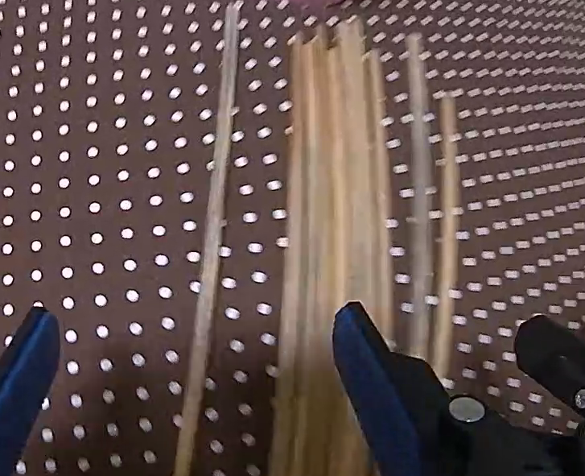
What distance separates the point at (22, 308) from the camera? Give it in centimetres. ~16.0 centimetres
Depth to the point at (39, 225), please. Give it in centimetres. ~17.0 centimetres
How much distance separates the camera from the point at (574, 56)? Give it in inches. ~11.0 inches
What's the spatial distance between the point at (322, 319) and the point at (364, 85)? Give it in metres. ~0.107 metres
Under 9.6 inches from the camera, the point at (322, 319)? yes
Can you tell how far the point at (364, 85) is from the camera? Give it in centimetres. ~21.9 centimetres
